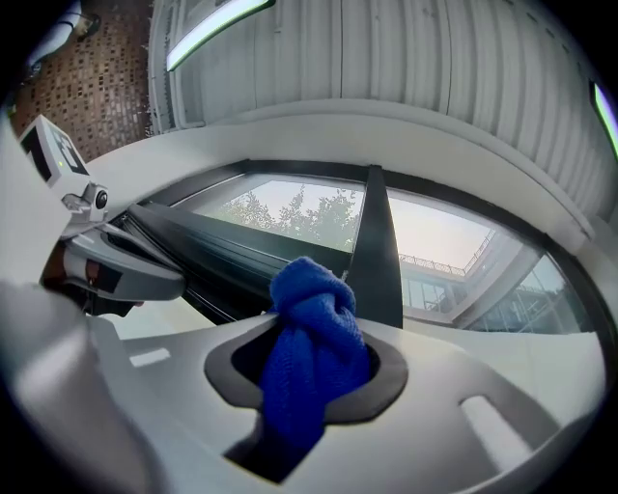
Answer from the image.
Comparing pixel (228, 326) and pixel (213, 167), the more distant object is pixel (213, 167).
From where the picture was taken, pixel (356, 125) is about 26.0 inches away.
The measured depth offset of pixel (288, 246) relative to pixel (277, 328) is 4.6 inches.
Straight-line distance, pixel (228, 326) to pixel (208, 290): 4.3 inches.
